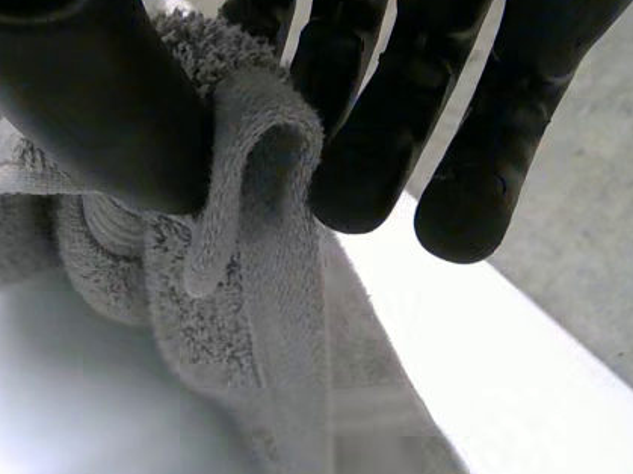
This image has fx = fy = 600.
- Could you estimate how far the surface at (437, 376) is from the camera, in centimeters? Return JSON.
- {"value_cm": 43.3}
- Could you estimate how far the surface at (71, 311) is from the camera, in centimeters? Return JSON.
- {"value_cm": 28.7}
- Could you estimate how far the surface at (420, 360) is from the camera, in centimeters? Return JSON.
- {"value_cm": 43.8}
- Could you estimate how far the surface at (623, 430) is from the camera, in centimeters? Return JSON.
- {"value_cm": 52.4}
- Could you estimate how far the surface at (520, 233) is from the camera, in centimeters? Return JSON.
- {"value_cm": 62.6}
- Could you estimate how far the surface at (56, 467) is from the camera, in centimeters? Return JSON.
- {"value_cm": 23.0}
